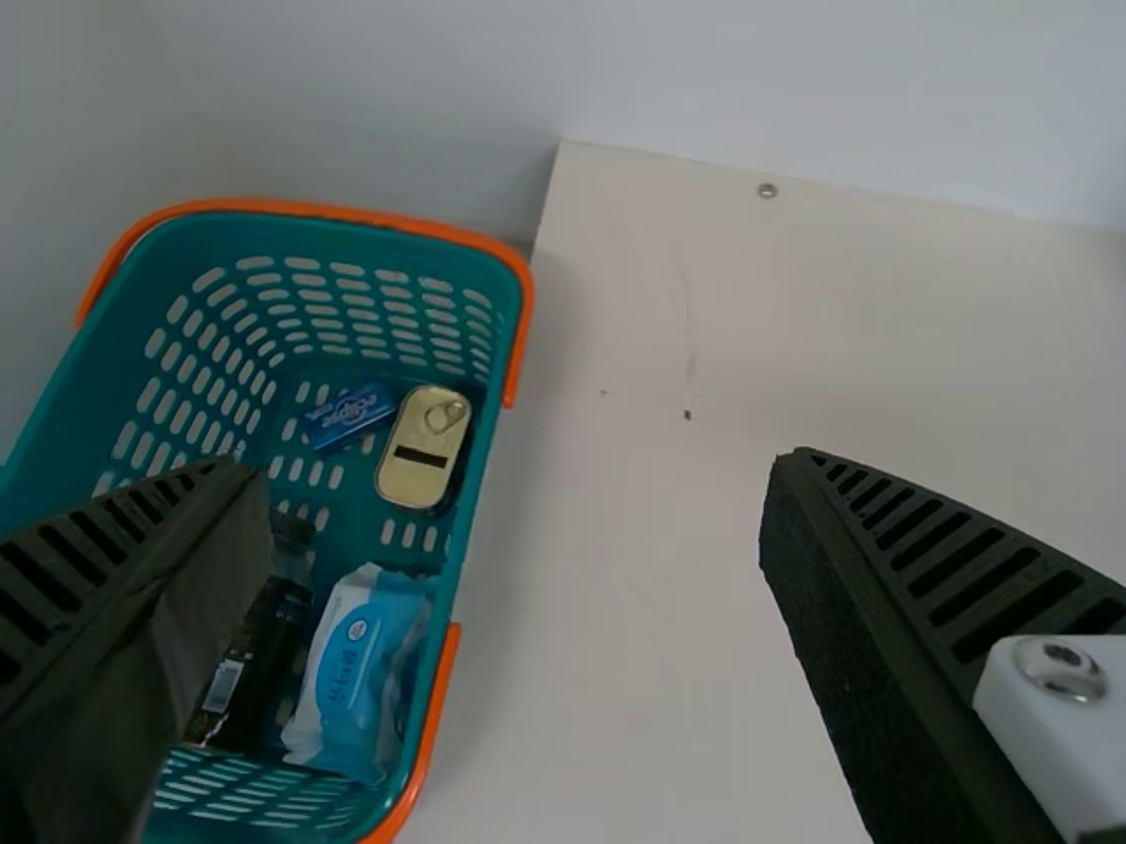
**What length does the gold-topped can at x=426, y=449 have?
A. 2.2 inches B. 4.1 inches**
B.

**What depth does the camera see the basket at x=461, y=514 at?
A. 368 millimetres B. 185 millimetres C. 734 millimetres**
A.

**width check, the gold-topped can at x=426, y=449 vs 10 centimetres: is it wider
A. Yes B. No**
B.

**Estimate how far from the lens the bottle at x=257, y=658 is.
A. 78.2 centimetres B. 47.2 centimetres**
B.

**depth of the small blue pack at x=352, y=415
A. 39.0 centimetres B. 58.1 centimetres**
B.

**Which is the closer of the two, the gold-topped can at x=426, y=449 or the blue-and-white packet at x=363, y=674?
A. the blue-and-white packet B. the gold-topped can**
A.

